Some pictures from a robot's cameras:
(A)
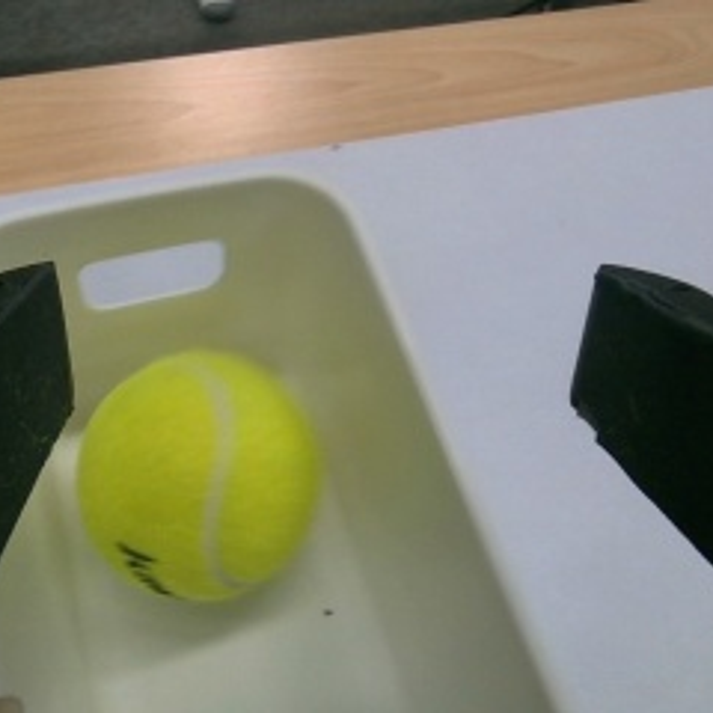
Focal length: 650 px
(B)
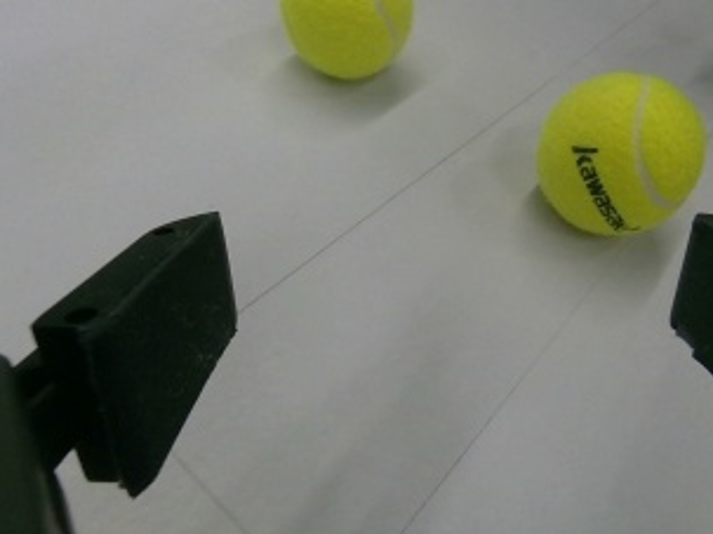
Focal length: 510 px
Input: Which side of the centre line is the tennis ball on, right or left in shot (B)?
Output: Right.
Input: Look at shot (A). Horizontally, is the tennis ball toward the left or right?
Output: Left.
